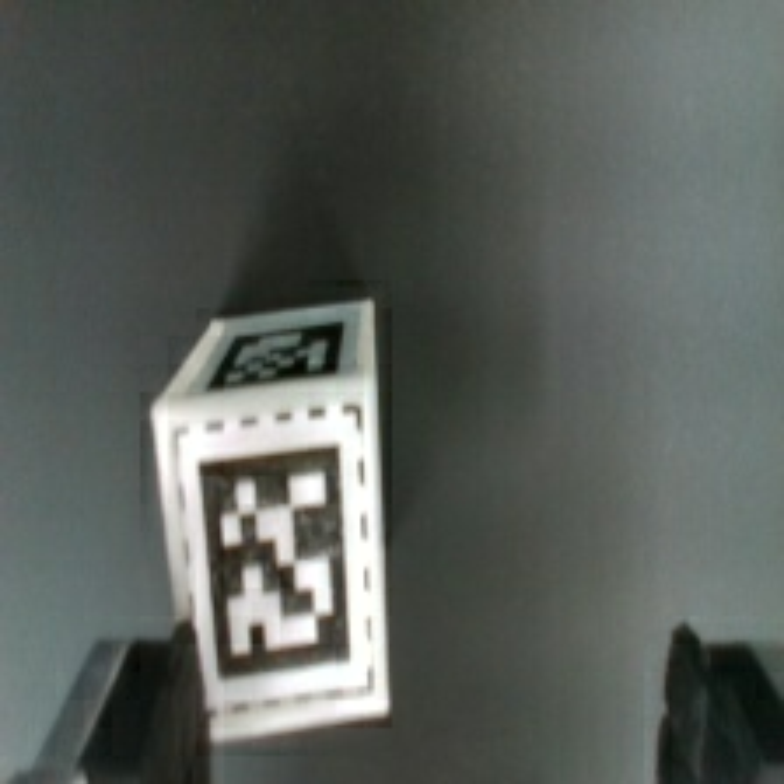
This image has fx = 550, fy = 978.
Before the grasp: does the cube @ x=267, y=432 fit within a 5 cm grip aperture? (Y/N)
Y.
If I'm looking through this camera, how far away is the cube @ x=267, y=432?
7.5 cm.
